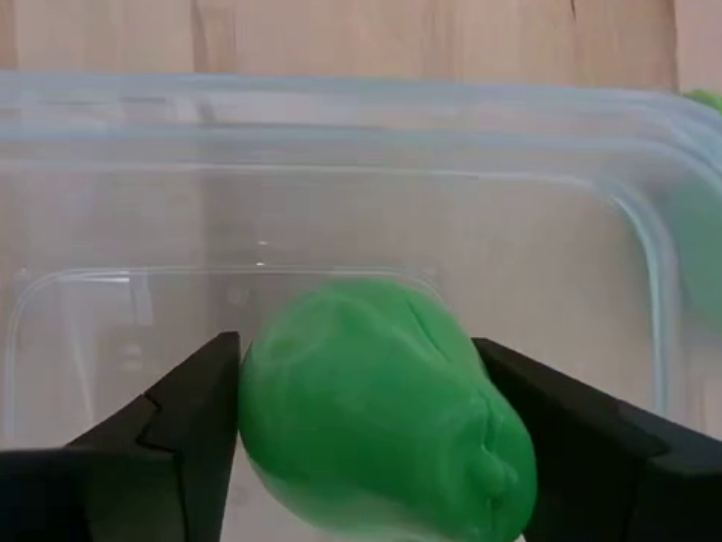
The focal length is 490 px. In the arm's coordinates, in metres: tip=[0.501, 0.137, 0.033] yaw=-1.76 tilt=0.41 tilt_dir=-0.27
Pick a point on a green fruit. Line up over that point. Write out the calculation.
Green fruit: pixel (378, 407)
Going straight down, the gripper lands at: (354, 356)
Error right in the image ~ 0.000 m
Error up in the image ~ -0.005 m
Image right, in the arm's axes = (cos(yaw), sin(yaw)) = (cos(-1.76), sin(-1.76)) = (-0.188, -0.982)
Image up, in the arm's axes = (-sin(yaw), cos(yaw)) = (0.982, -0.188)
Move = error right * image right + error up * image up = 0.000 * (-0.188, -0.982) + (-0.005) * (0.982, -0.188) = (-0.005, 0.001) m
Goal = tip + move = (0.501, 0.137) + (-0.005, 0.001) = (0.496, 0.138) m
Length of the move = sqrt((-0.005)**2 + 0.001**2) = 0.005 m
Lined up before the move (within 0.02 m)? 0.005 < 0.02, so yes
